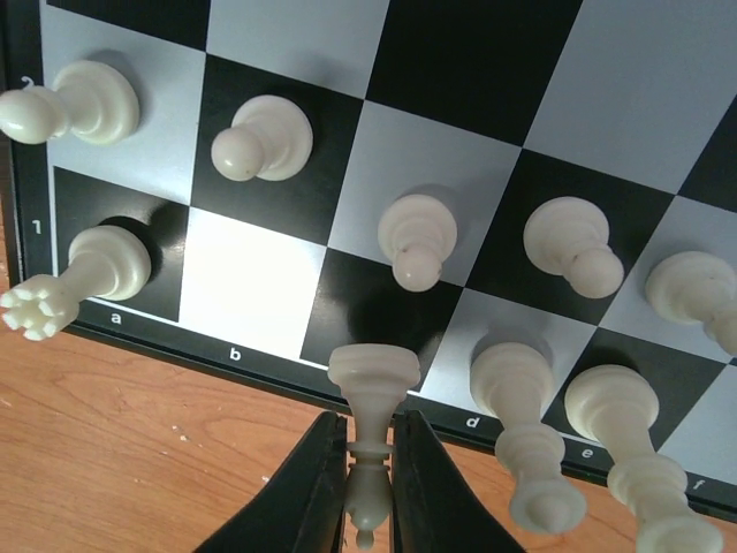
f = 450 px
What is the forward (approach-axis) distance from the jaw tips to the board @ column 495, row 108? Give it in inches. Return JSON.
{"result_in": 0.8}
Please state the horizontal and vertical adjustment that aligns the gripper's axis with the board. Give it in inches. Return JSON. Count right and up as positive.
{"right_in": 0.9, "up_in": 2.4}
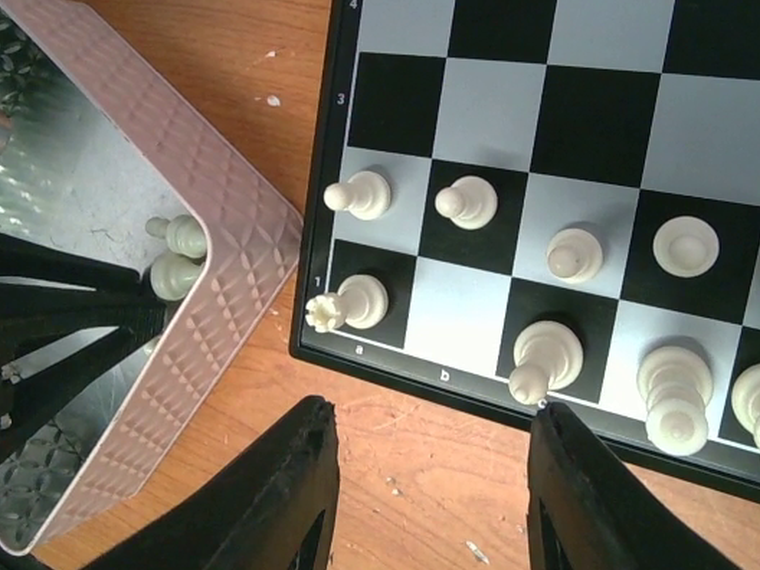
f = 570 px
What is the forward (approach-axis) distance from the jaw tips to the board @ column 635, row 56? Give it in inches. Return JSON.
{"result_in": 3.5}
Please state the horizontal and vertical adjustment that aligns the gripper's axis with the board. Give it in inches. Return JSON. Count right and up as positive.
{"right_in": 2.1, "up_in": 1.7}
